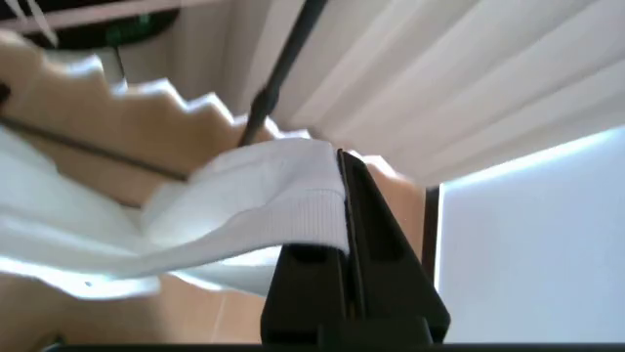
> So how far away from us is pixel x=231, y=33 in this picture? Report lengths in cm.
I'd estimate 93 cm.
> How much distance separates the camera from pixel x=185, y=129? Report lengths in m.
Estimated at 1.20 m.
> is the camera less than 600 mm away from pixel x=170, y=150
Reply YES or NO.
NO
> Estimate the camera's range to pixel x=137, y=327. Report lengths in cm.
The camera is 98 cm from pixel x=137, y=327.
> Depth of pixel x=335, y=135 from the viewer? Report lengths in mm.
1309 mm.
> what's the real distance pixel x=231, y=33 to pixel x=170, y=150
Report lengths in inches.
Just about 19 in.
